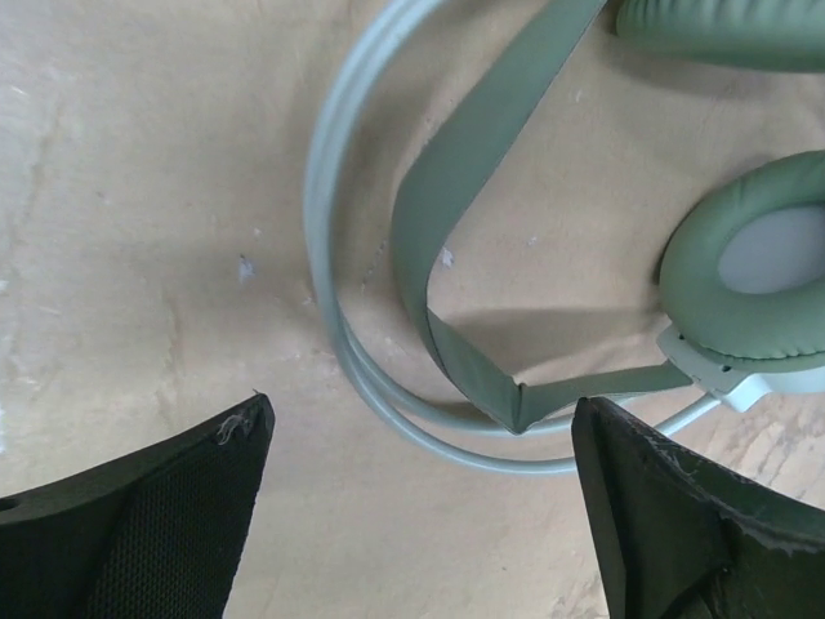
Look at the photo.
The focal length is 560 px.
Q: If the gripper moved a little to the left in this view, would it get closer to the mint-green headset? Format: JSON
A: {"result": "no"}
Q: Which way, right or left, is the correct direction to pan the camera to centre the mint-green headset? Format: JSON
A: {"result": "right"}
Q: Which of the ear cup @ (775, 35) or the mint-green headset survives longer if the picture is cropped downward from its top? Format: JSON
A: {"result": "the mint-green headset"}
